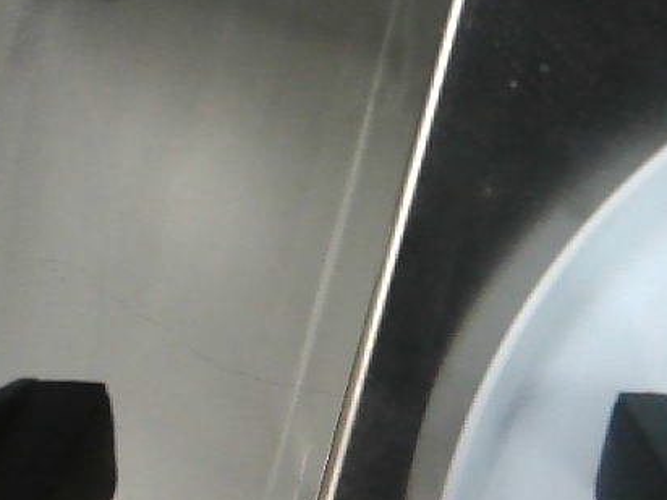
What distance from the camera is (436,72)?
0.14 metres

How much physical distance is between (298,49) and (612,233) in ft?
2.99

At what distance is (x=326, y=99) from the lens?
3.179ft

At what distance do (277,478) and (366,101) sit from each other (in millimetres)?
455

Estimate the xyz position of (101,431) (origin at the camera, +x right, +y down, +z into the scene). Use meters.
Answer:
(-0.033, 0.026, 0.116)

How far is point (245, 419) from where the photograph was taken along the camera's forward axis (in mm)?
942

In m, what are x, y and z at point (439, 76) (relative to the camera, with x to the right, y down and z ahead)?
(0.018, -0.030, 0.140)

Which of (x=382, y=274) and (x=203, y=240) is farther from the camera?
(x=203, y=240)

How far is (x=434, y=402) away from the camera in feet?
0.44

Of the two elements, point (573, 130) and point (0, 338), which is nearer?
point (573, 130)

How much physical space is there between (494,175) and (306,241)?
32.34 inches

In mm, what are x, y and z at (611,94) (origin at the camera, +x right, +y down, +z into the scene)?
(47, -26, 136)

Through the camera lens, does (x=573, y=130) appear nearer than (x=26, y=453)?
No

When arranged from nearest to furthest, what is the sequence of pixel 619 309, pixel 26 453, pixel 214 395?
pixel 26 453, pixel 619 309, pixel 214 395

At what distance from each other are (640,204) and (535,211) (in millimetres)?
19

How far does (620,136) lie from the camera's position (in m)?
0.14

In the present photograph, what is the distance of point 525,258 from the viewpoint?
0.13 metres

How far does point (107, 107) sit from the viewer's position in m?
1.01

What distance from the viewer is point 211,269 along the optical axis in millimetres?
974

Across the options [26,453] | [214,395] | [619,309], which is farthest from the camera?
[214,395]

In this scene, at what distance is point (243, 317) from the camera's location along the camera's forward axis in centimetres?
96.2

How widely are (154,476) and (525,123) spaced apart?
89.1 centimetres

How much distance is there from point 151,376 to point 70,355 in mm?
104
